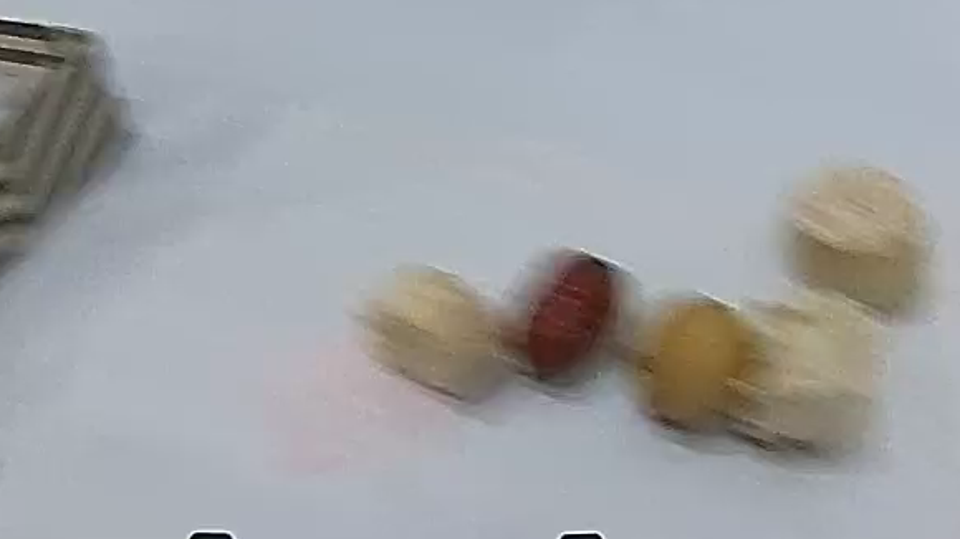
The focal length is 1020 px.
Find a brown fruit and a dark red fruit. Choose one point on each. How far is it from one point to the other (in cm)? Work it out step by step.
Brown fruit: at (691, 364), depth ≈ 18.0 cm
Dark red fruit: at (570, 314), depth ≈ 20.0 cm
Offset in the image plane ≈ 2.1 cm
Depth offset = 20.0 - 18.0 = 2.0 cm
Total distance = sqrt(offset in the image plane^2 + depth offset^2) = sqrt(2.1^2 + 2.0^2) = 2.9 cm
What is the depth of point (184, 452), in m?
0.21
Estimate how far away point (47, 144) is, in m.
0.26
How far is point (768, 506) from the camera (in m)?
0.18
